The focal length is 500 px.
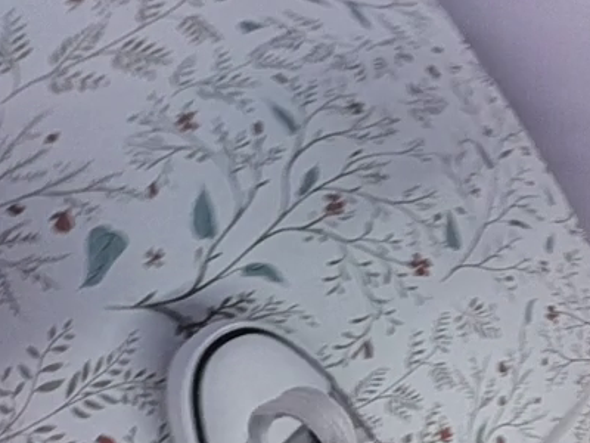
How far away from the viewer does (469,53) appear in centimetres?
50.5

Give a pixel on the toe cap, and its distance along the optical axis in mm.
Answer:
(219, 426), 193 mm

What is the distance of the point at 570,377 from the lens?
382 millimetres

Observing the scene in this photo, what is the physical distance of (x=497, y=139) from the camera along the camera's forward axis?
1.509 feet

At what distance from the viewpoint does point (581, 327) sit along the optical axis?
0.42 meters

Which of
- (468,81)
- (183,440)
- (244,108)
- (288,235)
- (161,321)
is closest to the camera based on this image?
(183,440)

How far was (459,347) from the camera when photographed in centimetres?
32.7

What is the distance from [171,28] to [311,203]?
5.81 inches

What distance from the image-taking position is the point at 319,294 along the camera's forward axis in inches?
11.33

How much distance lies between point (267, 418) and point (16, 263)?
0.13m

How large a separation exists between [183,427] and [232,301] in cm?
8.0

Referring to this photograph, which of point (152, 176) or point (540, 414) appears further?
point (540, 414)

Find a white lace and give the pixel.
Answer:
(300, 415)

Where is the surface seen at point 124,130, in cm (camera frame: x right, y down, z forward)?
(-9.4, -5.0, 26.5)

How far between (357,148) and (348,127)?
17mm

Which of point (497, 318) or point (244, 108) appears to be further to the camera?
point (497, 318)

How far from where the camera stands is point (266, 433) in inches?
7.51

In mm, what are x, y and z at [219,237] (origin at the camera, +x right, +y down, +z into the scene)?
(-41, 8, 270)

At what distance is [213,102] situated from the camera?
303mm
